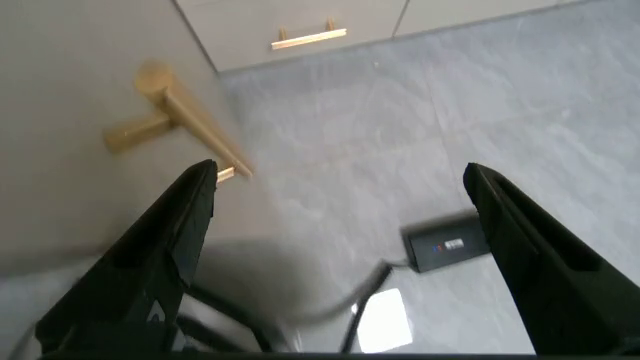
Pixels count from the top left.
Say the depth of the spot at pixel (329, 31). A rough figure will do.
About 28 inches
Say the depth of the spot at pixel (249, 244). A rough figure will do.
About 32 inches
Say the depth of the spot at pixel (410, 190). A rough figure will do.
About 32 inches
Say the depth of the spot at pixel (380, 187). A rough figure will do.
About 32 inches
